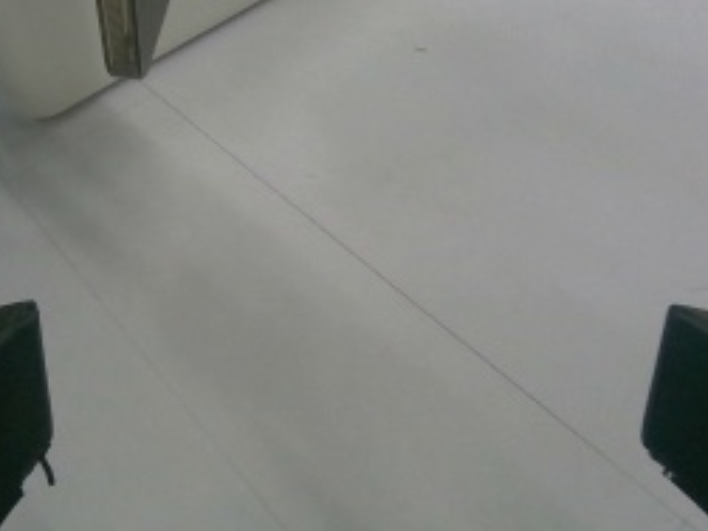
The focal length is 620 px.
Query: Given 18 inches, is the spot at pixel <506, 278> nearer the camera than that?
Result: Yes.
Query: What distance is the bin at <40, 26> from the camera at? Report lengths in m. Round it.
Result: Approx. 0.28 metres.
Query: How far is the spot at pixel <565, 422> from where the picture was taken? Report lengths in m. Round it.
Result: Approx. 0.21 metres.
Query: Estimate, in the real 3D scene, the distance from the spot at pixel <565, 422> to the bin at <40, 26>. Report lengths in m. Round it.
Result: Approx. 0.28 metres.
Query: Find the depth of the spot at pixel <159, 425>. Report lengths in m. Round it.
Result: Approx. 0.22 metres.
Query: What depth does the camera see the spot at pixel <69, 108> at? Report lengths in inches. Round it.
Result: Approx. 13 inches.
